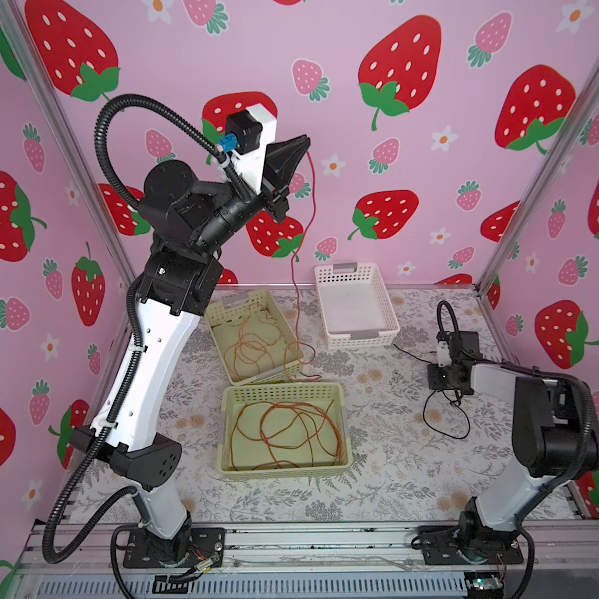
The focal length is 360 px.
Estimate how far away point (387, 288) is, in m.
1.122
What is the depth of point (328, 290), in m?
1.225
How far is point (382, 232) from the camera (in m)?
1.116
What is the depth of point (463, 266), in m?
1.210
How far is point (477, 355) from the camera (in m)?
0.797
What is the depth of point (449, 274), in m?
1.238
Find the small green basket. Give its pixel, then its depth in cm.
(254, 340), 109.4 cm
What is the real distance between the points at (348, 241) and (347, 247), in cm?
2.1
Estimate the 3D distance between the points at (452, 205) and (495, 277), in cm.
32.7
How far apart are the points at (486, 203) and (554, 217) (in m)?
0.173
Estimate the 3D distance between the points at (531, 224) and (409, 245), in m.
0.335
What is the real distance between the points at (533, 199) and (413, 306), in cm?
43.3
